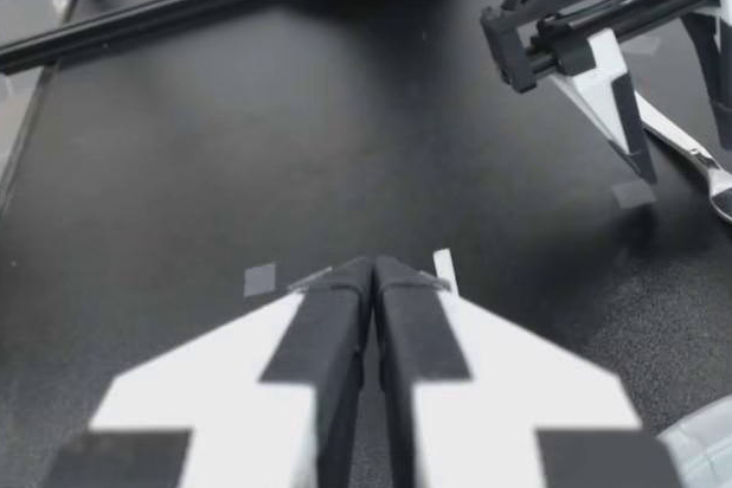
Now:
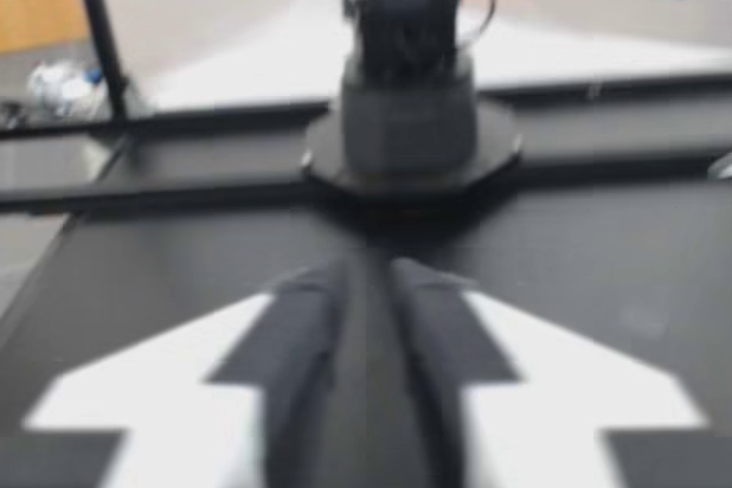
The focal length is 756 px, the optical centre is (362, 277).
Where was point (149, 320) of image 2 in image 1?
[141, 150]
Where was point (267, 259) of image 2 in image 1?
[245, 67]
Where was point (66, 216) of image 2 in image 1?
[40, 70]
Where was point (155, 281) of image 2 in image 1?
[140, 112]
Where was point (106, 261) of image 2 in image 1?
[88, 102]
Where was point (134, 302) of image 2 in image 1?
[123, 136]
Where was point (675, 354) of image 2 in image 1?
[670, 76]
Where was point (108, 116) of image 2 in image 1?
out of view
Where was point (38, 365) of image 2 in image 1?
[46, 214]
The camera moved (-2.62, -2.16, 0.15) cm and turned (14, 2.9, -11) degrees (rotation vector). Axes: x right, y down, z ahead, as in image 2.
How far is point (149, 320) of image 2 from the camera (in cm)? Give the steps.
In image 1: (141, 150)
Lens distortion: small
With the camera's turn undone = (141, 150) rotated by (-14, -2.9, 11) degrees = (114, 291)
Shift in x = 114 - 149 = -35 px
Pixels from centre = 114 - 362 = -248 px
Depth = (focal length × move right - pixels from centre × move ahead) / shift = (756 × (-2.62) - (-248) × 0.15) / (-35) = (-1980.72 - (-37.2)) / (-35) = -1943.52 / (-35) = 55.5 cm
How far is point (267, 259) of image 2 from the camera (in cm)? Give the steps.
In image 1: (245, 67)
Lens distortion: small
With the camera's turn undone = (245, 67) rotated by (-14, -2.9, 11) degrees = (235, 234)
Shift in x = 235 - 267 = -32 px
Pixels from centre = 235 - 362 = -127 px
Depth = (focal length × move right - pixels from centre × move ahead) / shift = (756 × (-2.62) - (-127) × 0.15) / (-32) = (-1980.72 - (-19.05)) / (-32) = -1961.67 / (-32) = 61.3 cm
